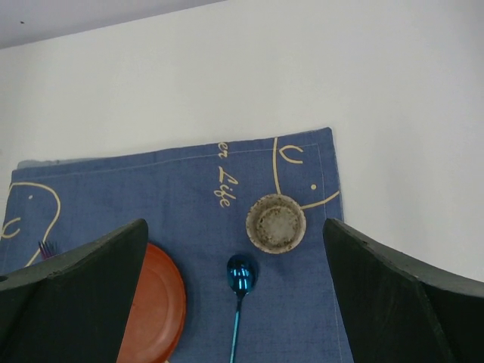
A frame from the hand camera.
the cloth at (193, 193) depth value: 0.43m.
end effector to the spoon axial: 0.07m.
the plate at (153, 330) from gripper fingertips: 0.31m.
the cloth at (193, 193) lateral side: Left.
end effector lateral offset to the speckled cup: 0.05m right.
